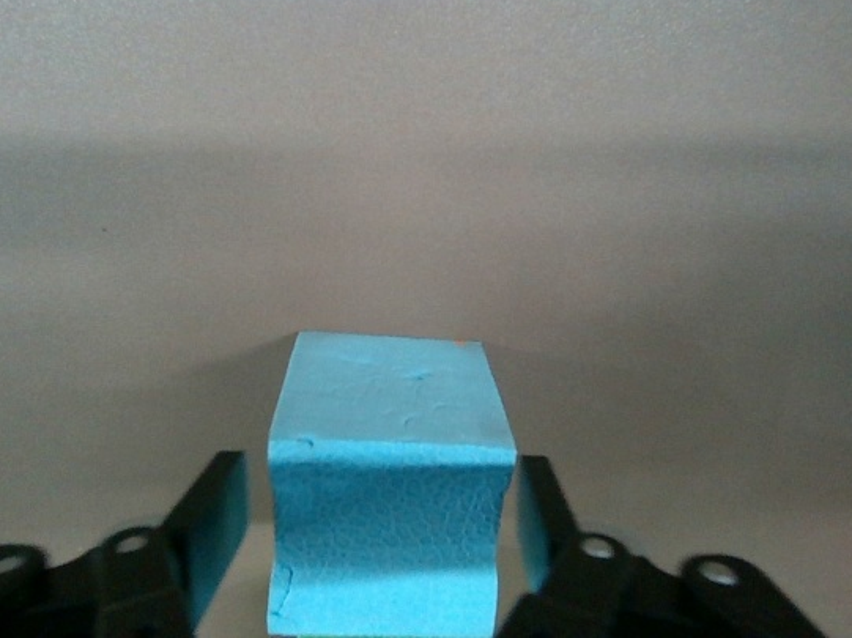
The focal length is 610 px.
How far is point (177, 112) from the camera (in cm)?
16.9
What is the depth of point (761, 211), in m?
0.187
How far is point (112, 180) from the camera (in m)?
0.173
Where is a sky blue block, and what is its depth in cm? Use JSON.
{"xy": [392, 456], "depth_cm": 13.8}
